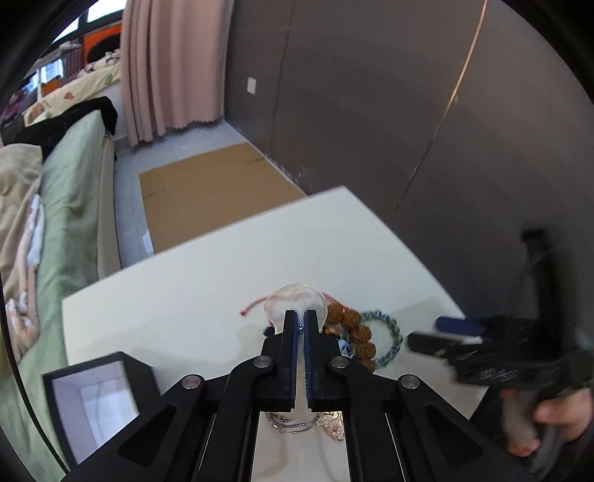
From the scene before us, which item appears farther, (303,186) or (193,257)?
(303,186)

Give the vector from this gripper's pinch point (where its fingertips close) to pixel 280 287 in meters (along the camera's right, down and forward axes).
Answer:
(-0.019, -0.005, 0.102)

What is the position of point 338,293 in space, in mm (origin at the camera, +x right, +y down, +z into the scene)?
(42, 38, 239)

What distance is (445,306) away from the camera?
246 millimetres

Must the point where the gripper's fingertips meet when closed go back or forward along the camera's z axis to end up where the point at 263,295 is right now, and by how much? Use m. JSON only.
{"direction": "forward", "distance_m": 0.095}

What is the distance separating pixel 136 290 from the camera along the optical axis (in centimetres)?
19.9

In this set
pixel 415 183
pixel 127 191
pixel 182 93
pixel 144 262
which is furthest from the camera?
pixel 182 93

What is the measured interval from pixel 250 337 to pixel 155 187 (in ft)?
3.487

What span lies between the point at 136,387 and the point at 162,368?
2.12 inches

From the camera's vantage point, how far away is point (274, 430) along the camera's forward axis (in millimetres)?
151

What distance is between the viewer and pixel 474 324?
175mm

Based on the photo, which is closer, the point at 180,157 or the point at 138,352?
the point at 138,352

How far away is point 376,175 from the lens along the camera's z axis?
0.673 meters

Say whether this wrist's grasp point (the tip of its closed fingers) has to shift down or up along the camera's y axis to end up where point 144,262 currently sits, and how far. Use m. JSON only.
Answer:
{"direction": "up", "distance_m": 0.029}

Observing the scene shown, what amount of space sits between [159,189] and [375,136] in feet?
3.145

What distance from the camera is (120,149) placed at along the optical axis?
1.040 m

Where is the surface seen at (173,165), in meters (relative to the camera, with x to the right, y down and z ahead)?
(-0.683, -0.504, 1.037)

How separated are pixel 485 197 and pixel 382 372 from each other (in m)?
0.503

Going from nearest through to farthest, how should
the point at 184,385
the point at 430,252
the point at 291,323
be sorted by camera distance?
1. the point at 184,385
2. the point at 291,323
3. the point at 430,252

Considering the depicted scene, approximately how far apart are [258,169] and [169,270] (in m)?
0.992

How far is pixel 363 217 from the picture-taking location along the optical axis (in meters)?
0.312

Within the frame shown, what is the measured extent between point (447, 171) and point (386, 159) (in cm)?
20.1

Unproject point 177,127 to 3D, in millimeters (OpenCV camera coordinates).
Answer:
(-820, -881, 1195)

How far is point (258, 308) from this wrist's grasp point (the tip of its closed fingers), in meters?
0.095

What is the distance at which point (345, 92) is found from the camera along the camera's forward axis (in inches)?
23.80

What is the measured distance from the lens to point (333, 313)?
20.5 cm
